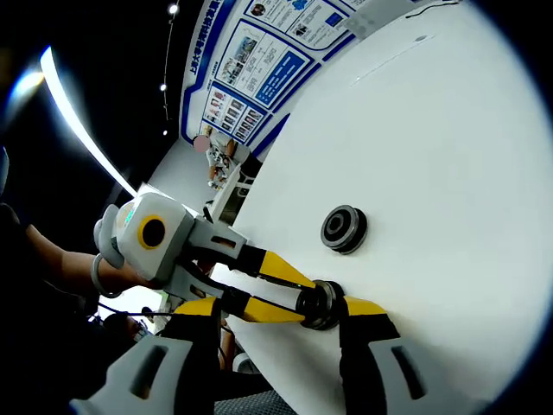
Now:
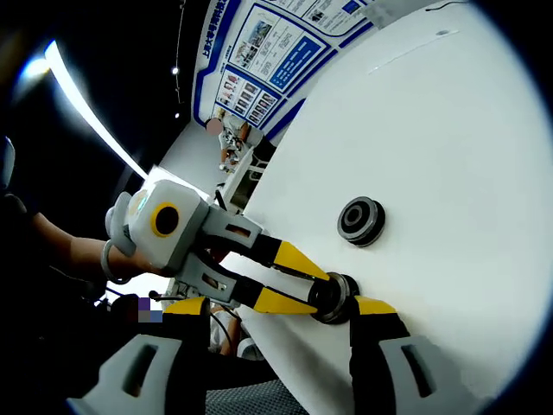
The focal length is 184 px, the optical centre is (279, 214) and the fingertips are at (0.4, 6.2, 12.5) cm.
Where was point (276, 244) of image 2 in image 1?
[261, 254]
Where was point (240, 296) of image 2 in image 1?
[228, 307]
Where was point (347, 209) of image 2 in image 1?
[329, 218]
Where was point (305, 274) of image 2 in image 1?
[291, 283]
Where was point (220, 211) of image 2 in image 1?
[205, 223]
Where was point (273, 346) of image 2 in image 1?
[264, 356]
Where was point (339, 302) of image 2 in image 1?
[326, 308]
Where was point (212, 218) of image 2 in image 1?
[198, 230]
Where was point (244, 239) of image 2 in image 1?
[229, 250]
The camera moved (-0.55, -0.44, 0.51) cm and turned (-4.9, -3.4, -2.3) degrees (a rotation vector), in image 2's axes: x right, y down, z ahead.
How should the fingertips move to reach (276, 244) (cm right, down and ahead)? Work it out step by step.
Match in image 1: (261, 254)
Lens distortion: small
Without the rotation = (261, 254) rotated by (4.9, 3.4, 2.3) degrees = (271, 237)
Shift in y = 237 - 244 = -7 px, too small to triangulate
Depth ≈ 14.9 cm
Right of the camera = (x - centre x) · depth / focal length = (276 - 279) · 14.9 / 184 = -0.2 cm
Down from the camera = (y - centre y) · depth / focal length = (244 - 214) · 14.9 / 184 = 2.4 cm
From the fingertips = (right, down, depth) - fingertips = (-0.2, 2.4, 14.9) - (0.4, 6.2, 12.5) = (-0.6, -3.8, 2.4) cm
Would the fingertips close on that exact spot? no
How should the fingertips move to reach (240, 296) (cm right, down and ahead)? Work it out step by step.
Match in image 1: (228, 307)
Lens distortion: too large to triangulate
Depth ≈ 13.3 cm
Right of the camera ≈ -3.1 cm
Down from the camera ≈ 6.6 cm
From the fingertips = (right, down, depth) - fingertips = (-3.1, 6.6, 13.3) - (0.4, 6.2, 12.5) = (-3.5, 0.4, 0.8) cm
Would the fingertips close on that exact spot? maybe
